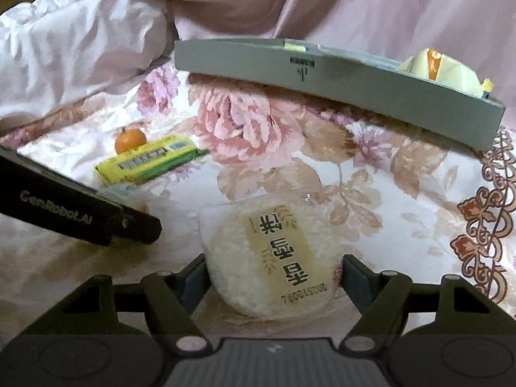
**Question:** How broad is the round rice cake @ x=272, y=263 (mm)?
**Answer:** Approximately 62 mm

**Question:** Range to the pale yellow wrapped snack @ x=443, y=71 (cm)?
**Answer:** Approximately 19.1 cm

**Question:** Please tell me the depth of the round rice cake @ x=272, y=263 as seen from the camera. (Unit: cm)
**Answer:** Approximately 12.2 cm

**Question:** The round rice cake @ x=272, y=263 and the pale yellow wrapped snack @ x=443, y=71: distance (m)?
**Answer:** Approximately 0.201 m

